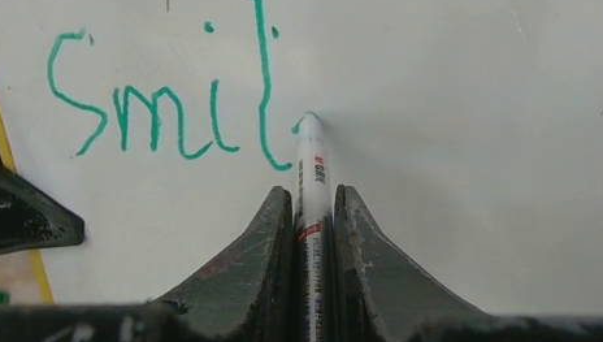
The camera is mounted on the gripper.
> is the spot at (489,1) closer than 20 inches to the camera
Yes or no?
Yes.
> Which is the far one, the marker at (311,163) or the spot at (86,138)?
I think the spot at (86,138).
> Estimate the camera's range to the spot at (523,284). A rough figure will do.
I'd estimate 9 inches.
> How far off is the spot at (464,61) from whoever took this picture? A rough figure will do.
It's 7 inches away.
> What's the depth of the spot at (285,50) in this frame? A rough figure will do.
Its depth is about 8 inches.
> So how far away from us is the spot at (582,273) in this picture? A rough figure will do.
Estimated at 8 inches.
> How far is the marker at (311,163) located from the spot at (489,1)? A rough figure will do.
Just about 3 inches.
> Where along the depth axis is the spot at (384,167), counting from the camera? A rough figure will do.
Its depth is about 8 inches.
